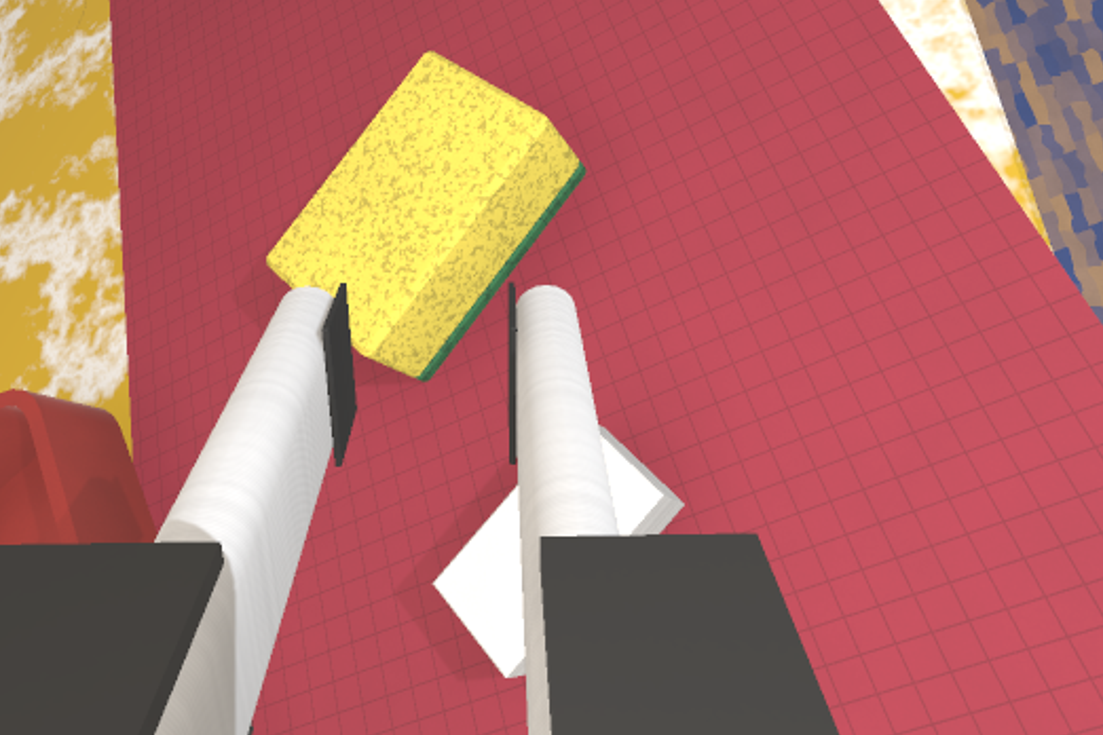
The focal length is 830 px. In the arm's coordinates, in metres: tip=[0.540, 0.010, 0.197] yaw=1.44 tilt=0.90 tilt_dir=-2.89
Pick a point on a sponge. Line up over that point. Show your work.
Sponge: pixel (430, 214)
Going straight down, the gripper lands at: (665, 469)
Offset right in the picture: about -0.059 m
Offset up in the picture: about 0.078 m
Picture right, in the arm's axes = (cos(yaw), sin(yaw)) = (cos(1.44), sin(1.44)) = (0.130, 0.991)
Picture up, in the arm's axes = (-sin(yaw), cos(yaw)) = (-0.991, 0.130)
Move = offset right * picture right + offset up * picture up = -0.059 * (0.130, 0.991) + 0.078 * (-0.991, 0.130) = (-0.085, -0.048) m
Goal = tip + move = (0.540, 0.010) + (-0.085, -0.048) = (0.455, -0.038) m
Distance to move = sqrt((-0.085)^2 + (-0.048)^2) = 0.098 m
Lined up to begin with (within 0.02 m)? 0.098 >= 0.02, so no
